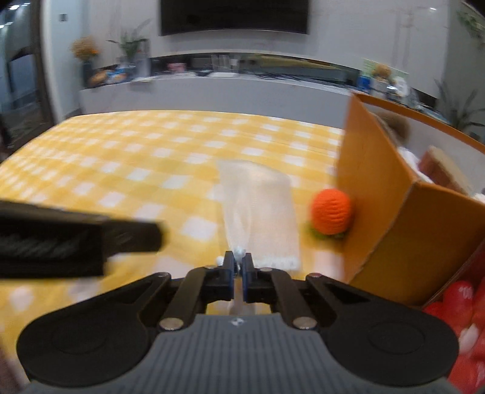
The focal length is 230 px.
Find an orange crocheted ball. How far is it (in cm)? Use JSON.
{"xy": [332, 205], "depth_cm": 17.3}
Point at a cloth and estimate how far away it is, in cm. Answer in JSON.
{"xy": [138, 164], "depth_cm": 29.0}
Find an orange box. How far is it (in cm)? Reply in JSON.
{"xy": [413, 233], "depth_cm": 9.9}
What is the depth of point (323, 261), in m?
0.18
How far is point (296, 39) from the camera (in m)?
1.29
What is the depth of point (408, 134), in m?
0.23
